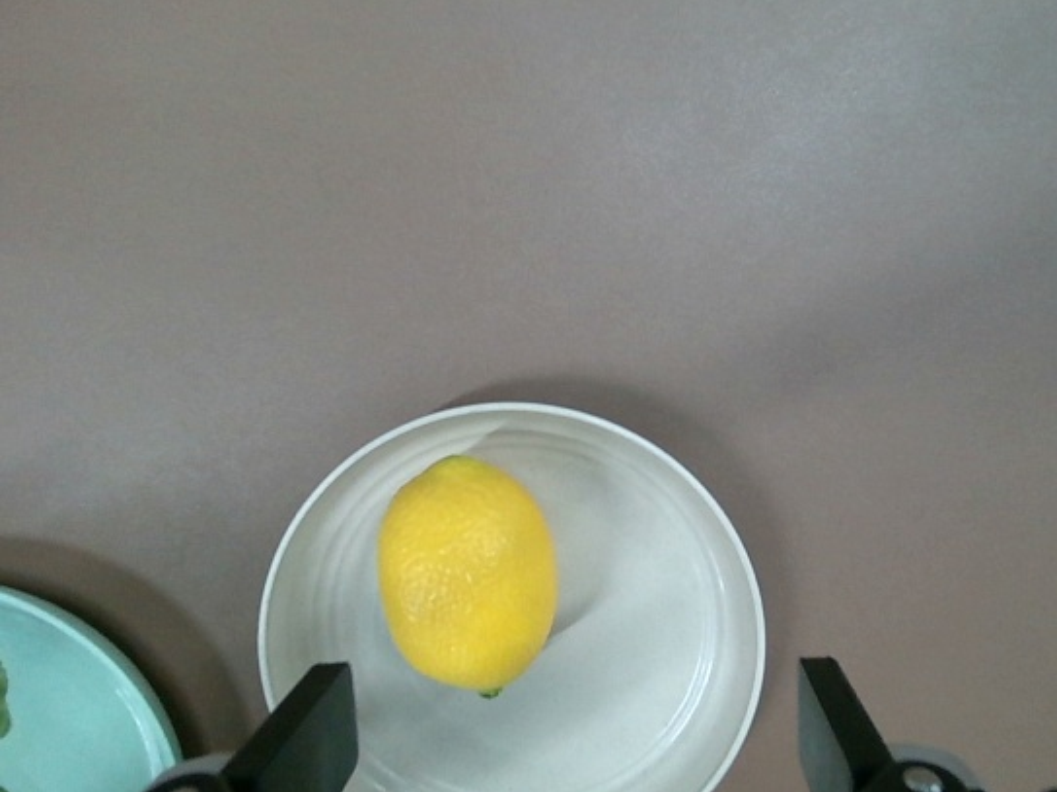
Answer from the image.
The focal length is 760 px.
the lemon - width ... 0.061 metres
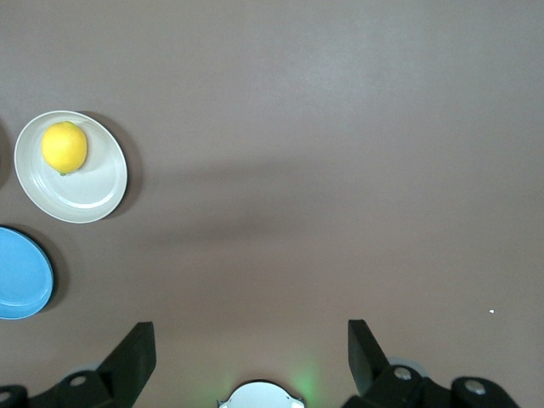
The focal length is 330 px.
the plate @ (82,195) - width ... 0.199 metres
